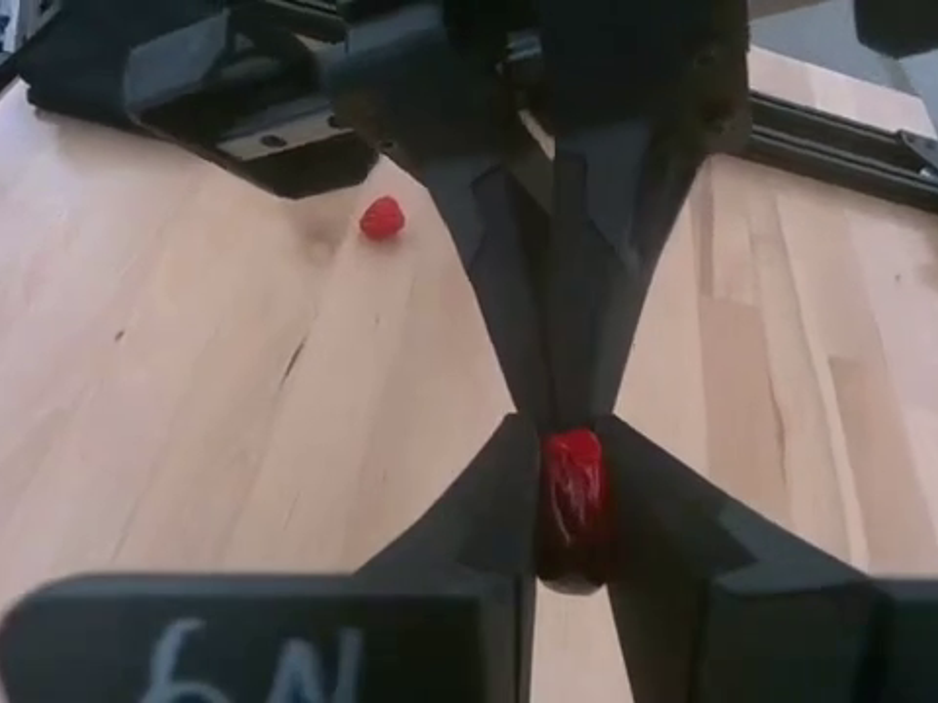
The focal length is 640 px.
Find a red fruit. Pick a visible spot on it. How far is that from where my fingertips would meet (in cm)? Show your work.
Where the fingertips would meet: at (552, 458), depth ≈ 10.9 cm
Red fruit: at (577, 520), depth ≈ 8.7 cm
Ahead = object depth - fingertip depth = 8.7 - 10.9 = -2.2 cm
Right of the fingertips ≈ 0.1 cm
Down from the fingertips ≈ 0.5 cm
Total distance = sqrt(ahead^2 + right^2 + down^2) = sqrt((-2.2)^2 + 0.1^2 + 0.5^2) = 2.3 cm
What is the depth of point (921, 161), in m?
0.56
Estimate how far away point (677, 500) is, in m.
0.07
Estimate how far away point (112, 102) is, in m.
0.38
